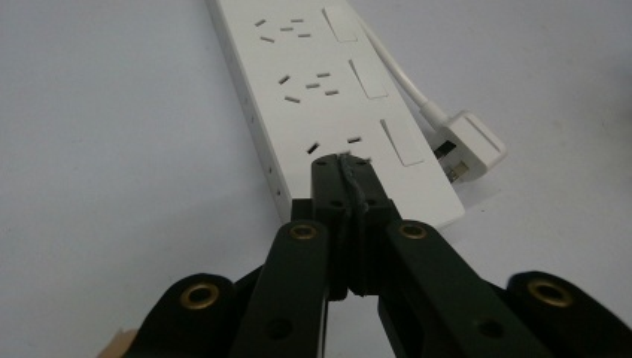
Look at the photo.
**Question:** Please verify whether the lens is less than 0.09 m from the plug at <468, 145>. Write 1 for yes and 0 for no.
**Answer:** 0

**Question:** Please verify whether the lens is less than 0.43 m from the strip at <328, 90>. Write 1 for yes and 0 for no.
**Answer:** 1

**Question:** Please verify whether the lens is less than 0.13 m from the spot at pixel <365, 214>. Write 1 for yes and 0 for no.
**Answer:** 1

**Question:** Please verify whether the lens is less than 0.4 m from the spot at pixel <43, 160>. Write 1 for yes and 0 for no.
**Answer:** 1

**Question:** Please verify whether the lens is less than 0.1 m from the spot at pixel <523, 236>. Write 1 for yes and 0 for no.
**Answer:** 0

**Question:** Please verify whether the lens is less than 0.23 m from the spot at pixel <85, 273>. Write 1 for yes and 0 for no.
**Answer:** 1

